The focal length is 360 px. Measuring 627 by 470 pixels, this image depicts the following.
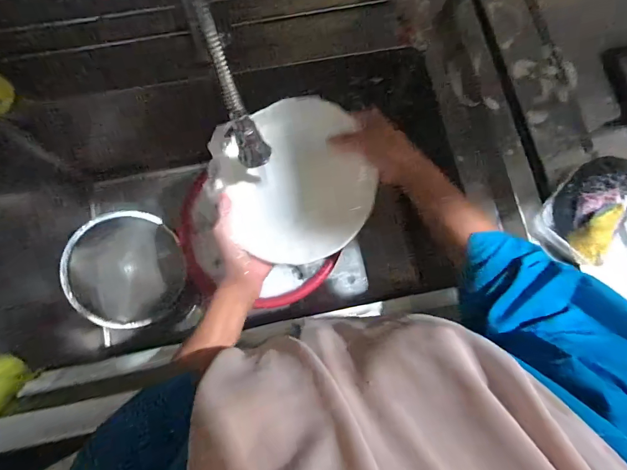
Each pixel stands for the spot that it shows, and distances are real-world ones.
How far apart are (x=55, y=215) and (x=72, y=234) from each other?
1.80 inches

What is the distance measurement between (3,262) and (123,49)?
40.9 cm

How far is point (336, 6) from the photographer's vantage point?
54.3 centimetres

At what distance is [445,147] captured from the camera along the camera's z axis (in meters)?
0.57

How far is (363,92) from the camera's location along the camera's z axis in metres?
0.61

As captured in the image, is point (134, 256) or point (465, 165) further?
point (134, 256)

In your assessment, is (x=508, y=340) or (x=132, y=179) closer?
(x=508, y=340)

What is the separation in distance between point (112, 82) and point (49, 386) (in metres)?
0.52

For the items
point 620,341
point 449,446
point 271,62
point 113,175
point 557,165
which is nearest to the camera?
point 449,446

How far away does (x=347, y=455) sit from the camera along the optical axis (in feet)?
0.67

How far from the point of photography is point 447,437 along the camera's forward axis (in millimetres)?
209

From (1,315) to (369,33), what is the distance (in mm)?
702

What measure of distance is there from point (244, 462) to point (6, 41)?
0.66 metres

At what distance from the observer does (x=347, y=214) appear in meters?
0.45

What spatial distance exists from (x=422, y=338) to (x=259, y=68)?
508 millimetres

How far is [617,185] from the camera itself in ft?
1.55

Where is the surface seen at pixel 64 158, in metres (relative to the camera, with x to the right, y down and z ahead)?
(-0.454, -0.140, 0.660)

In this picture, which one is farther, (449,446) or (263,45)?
(263,45)

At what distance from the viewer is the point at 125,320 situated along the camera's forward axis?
0.72m

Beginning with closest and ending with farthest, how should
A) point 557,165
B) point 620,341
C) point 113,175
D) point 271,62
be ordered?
point 620,341, point 557,165, point 271,62, point 113,175

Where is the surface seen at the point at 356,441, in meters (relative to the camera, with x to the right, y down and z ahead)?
(0.025, 0.120, 0.210)

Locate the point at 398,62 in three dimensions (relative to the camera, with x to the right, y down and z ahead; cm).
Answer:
(13.6, -27.7, 58.0)

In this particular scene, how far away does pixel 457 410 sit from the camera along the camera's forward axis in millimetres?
220
